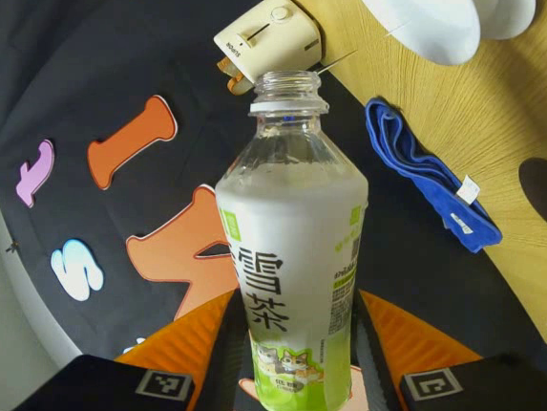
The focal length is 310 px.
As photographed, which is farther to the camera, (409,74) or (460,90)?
(409,74)

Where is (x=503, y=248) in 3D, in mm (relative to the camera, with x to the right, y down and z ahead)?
(364, 94, 386)

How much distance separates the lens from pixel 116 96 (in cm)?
70.7

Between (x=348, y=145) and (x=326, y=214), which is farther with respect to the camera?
(x=348, y=145)

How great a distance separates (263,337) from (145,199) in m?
0.65

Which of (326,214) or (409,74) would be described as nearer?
(326,214)

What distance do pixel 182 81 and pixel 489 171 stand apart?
63.7 centimetres

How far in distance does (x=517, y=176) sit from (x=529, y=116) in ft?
0.32

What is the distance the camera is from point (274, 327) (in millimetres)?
108

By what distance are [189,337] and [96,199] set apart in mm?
776

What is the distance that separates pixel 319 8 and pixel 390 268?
0.53m

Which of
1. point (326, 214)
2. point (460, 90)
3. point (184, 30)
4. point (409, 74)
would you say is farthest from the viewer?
point (184, 30)

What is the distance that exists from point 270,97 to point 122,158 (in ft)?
2.38

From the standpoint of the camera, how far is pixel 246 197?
0.297 ft

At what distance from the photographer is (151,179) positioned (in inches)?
27.16

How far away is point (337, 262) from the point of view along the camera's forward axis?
3.85 inches

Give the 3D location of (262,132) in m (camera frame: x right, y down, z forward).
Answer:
(-0.004, -0.028, 0.102)

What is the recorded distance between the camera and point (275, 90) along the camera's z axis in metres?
0.10

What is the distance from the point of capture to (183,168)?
26.47 inches

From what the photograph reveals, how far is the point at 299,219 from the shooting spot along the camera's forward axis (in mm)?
88

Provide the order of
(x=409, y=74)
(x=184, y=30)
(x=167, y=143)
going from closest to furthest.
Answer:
1. (x=409, y=74)
2. (x=184, y=30)
3. (x=167, y=143)

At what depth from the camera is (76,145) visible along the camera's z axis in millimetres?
777

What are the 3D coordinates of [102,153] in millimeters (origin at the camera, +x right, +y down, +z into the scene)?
(-465, -144, 724)
